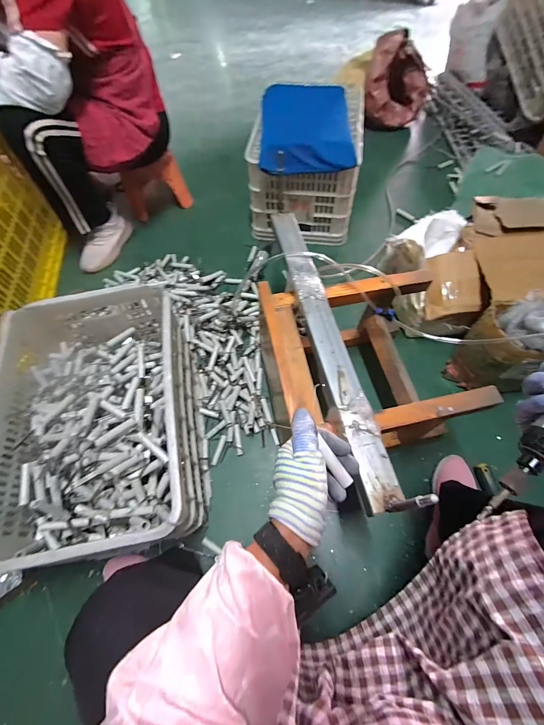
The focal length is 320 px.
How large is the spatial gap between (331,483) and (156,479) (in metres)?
0.403

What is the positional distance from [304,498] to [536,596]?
10.43 inches

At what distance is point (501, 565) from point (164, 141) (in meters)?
1.443

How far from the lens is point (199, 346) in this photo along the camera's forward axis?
95.0 centimetres

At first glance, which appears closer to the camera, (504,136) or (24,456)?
(24,456)

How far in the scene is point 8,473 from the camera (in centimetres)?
61.1

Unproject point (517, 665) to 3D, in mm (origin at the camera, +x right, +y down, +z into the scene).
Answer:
(244, 301, 315)

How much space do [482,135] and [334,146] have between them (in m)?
0.909

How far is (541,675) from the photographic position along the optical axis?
0.299 meters

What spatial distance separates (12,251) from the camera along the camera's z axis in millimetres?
993

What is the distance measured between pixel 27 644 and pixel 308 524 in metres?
0.801

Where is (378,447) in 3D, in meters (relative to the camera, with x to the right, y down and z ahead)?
(0.178, 0.141, 0.533)

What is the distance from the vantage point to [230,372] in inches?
36.15

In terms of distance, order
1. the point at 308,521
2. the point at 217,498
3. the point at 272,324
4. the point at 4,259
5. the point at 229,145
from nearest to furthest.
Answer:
the point at 308,521
the point at 272,324
the point at 217,498
the point at 4,259
the point at 229,145

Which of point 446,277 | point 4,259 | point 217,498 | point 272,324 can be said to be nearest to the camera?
point 272,324

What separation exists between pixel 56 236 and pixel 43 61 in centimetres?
59.0

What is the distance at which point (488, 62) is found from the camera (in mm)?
1512

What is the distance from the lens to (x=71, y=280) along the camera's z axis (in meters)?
1.135

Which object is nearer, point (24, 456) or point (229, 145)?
point (24, 456)

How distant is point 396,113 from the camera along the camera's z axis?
146.8cm

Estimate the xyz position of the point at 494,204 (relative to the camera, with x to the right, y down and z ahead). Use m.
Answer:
(0.568, -0.402, 0.825)

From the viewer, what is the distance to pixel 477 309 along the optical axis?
834mm

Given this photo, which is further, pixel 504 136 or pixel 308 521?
pixel 504 136
